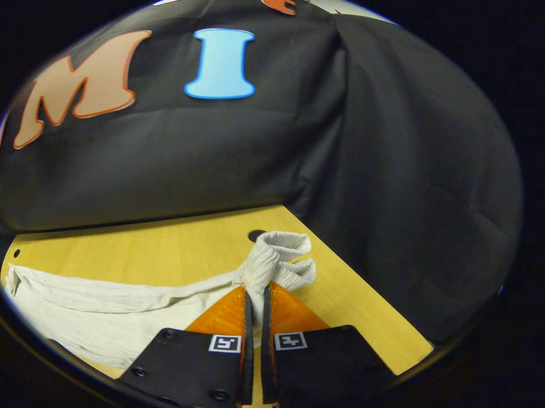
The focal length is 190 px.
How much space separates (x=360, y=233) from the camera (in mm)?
590

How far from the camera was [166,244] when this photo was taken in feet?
1.187

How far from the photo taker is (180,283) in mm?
262

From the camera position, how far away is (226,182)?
45.8cm

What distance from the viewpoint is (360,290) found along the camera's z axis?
30.1 centimetres

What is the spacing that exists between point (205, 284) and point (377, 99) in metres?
0.756

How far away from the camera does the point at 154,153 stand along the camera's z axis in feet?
1.032

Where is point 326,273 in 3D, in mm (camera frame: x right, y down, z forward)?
(117, 164, 345)

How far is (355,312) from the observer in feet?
0.820

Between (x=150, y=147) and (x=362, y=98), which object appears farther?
(x=362, y=98)

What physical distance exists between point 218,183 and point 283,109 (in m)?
0.271

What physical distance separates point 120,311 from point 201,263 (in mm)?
205

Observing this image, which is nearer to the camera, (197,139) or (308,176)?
(197,139)

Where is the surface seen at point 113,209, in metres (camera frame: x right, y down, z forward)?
(-0.387, 0.012, 0.319)

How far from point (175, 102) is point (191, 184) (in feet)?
0.739

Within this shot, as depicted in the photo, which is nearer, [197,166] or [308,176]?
[197,166]

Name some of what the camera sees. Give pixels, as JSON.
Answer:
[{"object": "legs", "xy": [117, 312]}, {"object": "gathered elastic waistband", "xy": [278, 257]}]

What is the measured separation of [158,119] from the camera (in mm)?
274
